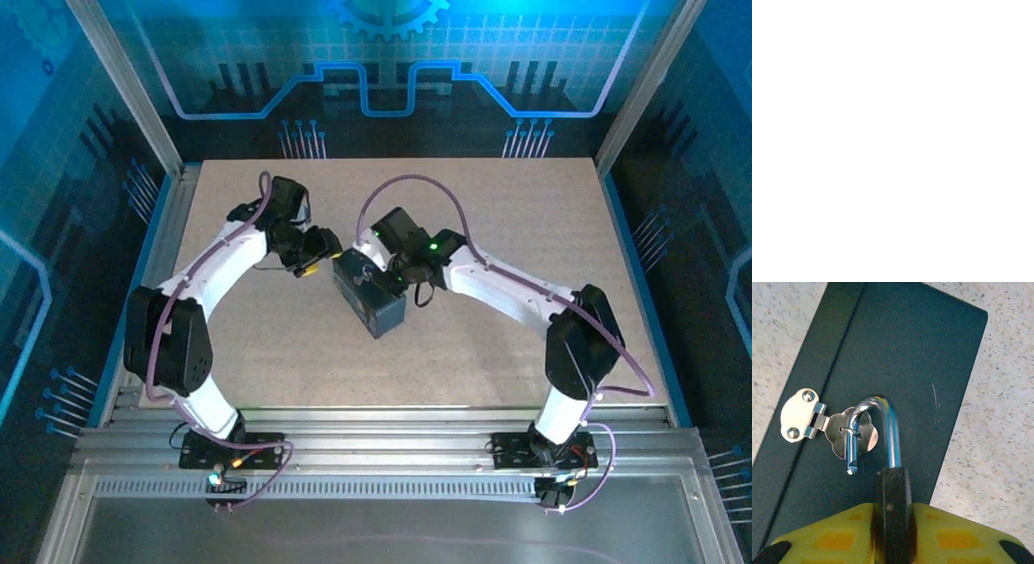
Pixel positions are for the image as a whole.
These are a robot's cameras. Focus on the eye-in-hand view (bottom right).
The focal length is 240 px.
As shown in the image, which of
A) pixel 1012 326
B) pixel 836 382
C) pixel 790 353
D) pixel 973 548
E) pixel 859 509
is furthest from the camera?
pixel 1012 326

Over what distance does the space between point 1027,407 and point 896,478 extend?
22.7cm

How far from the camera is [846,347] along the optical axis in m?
0.107

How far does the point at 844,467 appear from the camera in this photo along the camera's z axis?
0.104 meters

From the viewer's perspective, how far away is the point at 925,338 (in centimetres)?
11.4

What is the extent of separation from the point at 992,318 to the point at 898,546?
0.855 feet

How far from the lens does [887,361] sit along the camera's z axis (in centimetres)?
11.0

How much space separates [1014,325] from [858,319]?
0.219m

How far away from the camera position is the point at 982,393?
24.9 centimetres

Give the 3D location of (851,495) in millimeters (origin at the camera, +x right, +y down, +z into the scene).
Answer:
(-18, 32, 105)

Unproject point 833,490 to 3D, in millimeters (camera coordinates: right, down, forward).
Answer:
(-26, 29, 103)

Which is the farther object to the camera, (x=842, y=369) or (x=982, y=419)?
(x=982, y=419)

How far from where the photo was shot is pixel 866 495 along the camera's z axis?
10.6 cm

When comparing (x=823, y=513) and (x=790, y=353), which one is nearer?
(x=823, y=513)

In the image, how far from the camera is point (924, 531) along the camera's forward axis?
68 mm

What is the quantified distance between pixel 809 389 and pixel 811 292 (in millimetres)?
182

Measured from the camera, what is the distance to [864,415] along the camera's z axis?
10.4 cm
